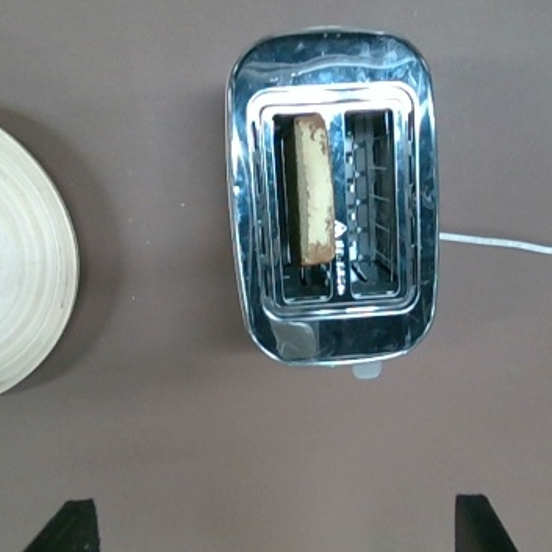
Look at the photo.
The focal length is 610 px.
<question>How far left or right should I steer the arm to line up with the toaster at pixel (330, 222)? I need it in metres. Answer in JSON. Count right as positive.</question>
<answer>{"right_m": 0.022}</answer>
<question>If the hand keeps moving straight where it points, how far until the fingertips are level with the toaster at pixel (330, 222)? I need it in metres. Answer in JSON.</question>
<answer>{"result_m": 0.252}</answer>
